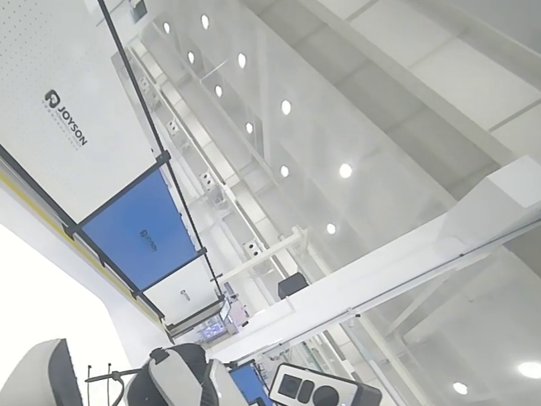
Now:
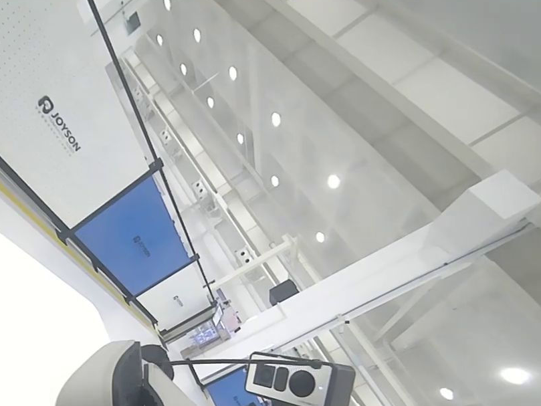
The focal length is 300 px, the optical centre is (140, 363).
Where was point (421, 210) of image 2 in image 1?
[437, 199]
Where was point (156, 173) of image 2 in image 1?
[163, 166]
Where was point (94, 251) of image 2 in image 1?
[101, 245]
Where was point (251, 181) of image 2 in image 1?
[260, 172]
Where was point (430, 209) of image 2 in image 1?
[447, 198]
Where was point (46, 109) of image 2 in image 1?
[53, 103]
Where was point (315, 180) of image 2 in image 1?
[327, 169]
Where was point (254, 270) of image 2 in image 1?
[262, 263]
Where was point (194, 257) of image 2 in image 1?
[202, 251]
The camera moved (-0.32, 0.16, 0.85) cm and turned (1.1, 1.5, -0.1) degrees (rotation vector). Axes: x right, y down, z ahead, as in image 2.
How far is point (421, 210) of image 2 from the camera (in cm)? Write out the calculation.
Same point in image 1: (437, 199)
Lens distortion: too large to triangulate
Depth by eye ≈ 328.8 cm
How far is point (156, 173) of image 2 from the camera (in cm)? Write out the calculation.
Same point in image 1: (163, 166)
Lens distortion: small
Corrected for the turn = (163, 166) rotated by (-1.1, -1.5, 0.1) degrees = (155, 174)
Disparity in x = 155 - 156 = -1 px, too small to triangulate
Depth by eye ≈ 228.8 cm
